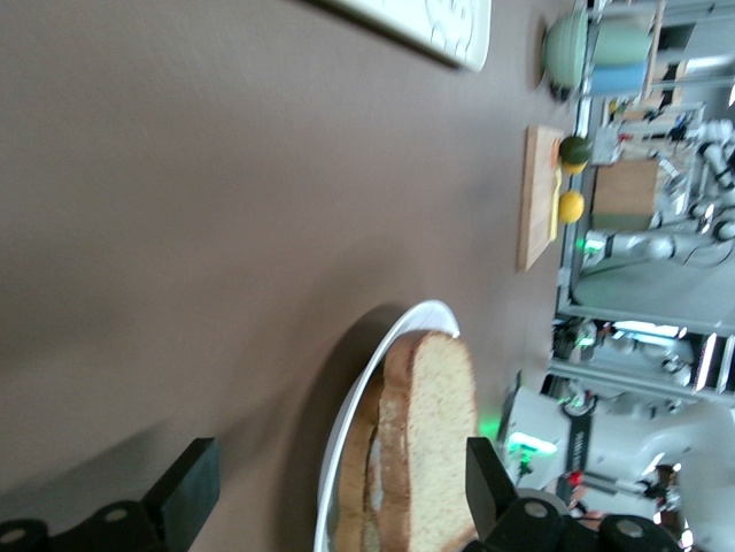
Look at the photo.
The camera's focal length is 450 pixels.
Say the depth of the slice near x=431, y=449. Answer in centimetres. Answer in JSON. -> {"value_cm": 26.9}
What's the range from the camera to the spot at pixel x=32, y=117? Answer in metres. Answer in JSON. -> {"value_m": 0.118}
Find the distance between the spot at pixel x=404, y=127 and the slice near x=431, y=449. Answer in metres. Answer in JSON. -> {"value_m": 0.217}
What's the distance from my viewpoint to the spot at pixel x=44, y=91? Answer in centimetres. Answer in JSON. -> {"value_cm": 12.0}
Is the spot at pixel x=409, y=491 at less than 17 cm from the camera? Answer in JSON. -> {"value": false}
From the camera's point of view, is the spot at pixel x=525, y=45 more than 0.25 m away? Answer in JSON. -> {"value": true}
